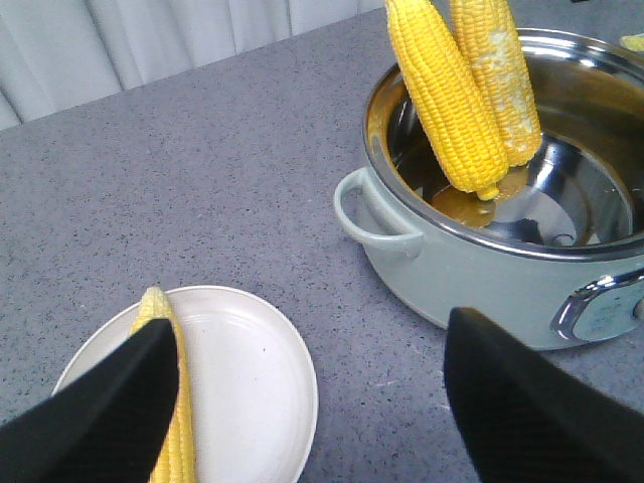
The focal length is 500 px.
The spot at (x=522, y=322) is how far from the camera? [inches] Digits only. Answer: 12.9
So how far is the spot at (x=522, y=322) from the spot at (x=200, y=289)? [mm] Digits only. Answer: 248
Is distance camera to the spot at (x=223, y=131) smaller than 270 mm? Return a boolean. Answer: False
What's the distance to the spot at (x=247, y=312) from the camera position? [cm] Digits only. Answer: 40.8
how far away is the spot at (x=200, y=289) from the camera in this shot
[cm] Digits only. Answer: 41.7
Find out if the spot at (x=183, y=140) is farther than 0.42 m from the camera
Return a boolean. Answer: True
